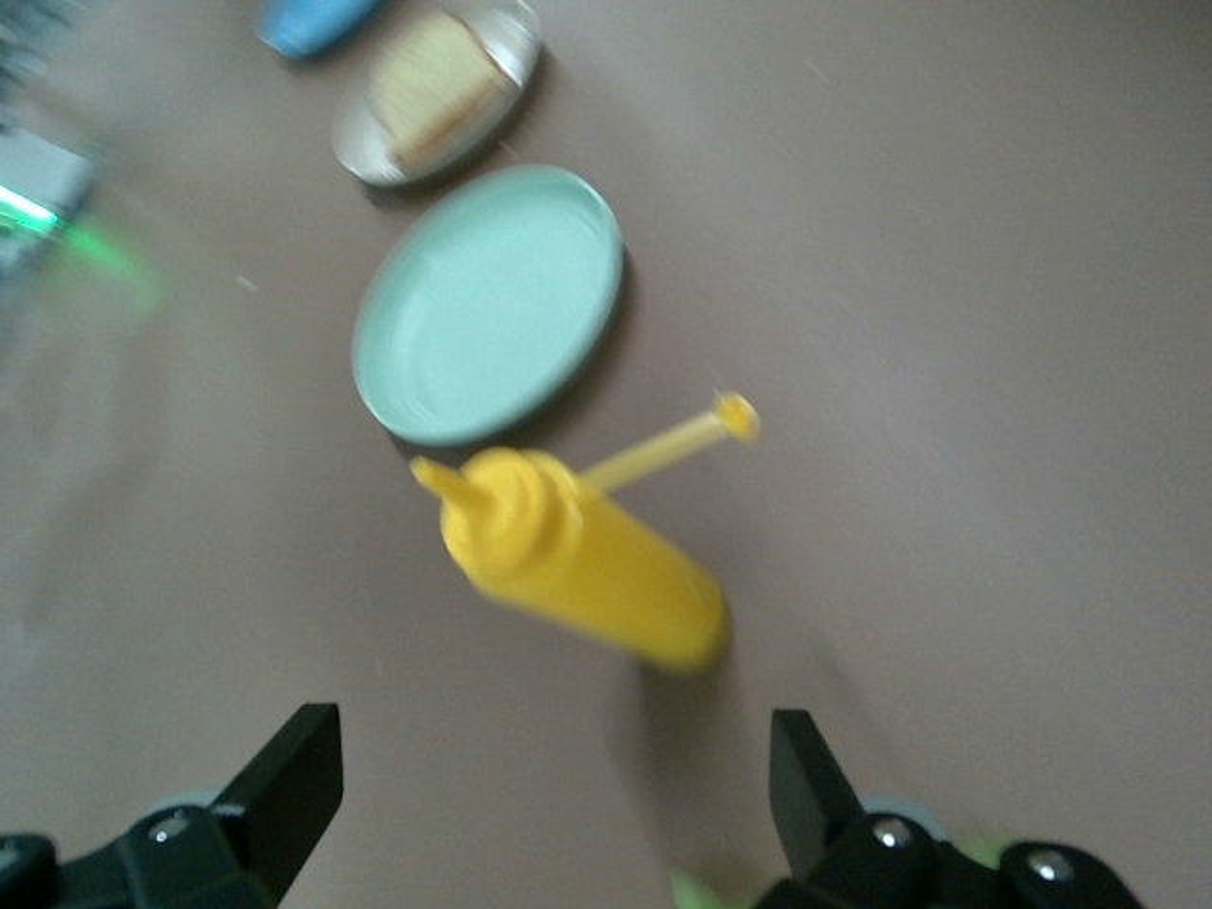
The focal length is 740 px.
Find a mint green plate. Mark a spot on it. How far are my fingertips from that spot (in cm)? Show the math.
Where the fingertips would meet: pixel (562, 724), depth: about 16.4 cm
Mint green plate: pixel (489, 303), depth: about 48.6 cm
Forward = object depth - fingertip depth = 48.6 - 16.4 = 32.2 cm
Right of the fingertips: about -7.0 cm
Down from the fingertips: about -16.2 cm
Straight-line distance = sqrt(forward^2 + right^2 + down^2) = sqrt(32.2^2 + (-7.0)^2 + (-16.2)^2) = 36.7 cm
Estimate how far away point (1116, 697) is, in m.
0.25
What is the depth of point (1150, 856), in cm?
23.4
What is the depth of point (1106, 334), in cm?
30.4
